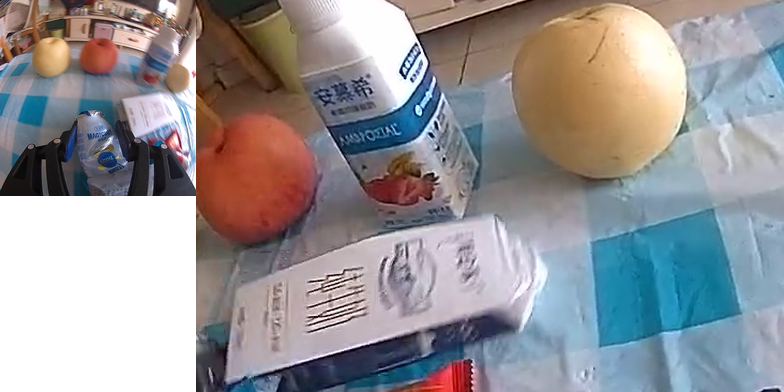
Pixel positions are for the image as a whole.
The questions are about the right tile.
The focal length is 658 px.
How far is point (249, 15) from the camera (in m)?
1.539
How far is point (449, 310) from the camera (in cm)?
25.4
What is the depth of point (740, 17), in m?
0.357
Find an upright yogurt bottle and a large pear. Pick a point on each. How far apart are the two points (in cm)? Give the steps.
Upright yogurt bottle: pixel (375, 88), depth ≈ 28.1 cm
Large pear: pixel (600, 90), depth ≈ 26.4 cm
Gap in the image plane ≈ 9.5 cm
Depth gap = 28.1 - 26.4 = 1.7 cm
Distance = √(gap in the image plane² + depth gap²) = √(9.5² + 1.7²) = 9.7 cm
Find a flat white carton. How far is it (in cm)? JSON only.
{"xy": [375, 297], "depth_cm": 26.7}
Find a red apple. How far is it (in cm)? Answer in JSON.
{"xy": [254, 179], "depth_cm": 35.4}
